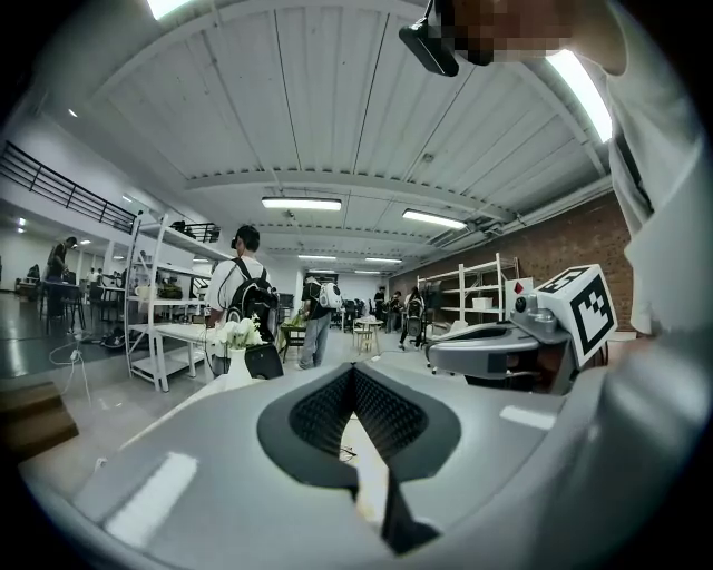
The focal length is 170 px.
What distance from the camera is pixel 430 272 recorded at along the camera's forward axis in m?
5.056

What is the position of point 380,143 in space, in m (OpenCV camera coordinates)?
(0.349, -1.614, 1.614)

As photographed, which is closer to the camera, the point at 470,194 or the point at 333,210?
the point at 470,194

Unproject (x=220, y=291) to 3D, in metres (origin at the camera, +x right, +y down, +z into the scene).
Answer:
(-0.816, 0.064, 0.893)

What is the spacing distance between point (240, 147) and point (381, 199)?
2316mm

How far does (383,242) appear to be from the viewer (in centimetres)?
454.1

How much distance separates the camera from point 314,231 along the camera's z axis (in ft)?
13.152

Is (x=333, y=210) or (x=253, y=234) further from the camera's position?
(x=333, y=210)

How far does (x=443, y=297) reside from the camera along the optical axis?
4.208m

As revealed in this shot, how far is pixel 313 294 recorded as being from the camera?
2.563m

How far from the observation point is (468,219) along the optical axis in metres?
3.117

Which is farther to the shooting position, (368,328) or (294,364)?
(368,328)

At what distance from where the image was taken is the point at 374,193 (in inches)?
102.69

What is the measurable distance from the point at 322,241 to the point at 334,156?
113.40 inches

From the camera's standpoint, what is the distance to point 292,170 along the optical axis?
2.053 metres

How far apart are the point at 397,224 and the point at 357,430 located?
394.5 cm

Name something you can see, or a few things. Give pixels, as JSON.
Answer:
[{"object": "glasses", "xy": [347, 451]}]

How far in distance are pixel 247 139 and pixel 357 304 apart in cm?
456.0
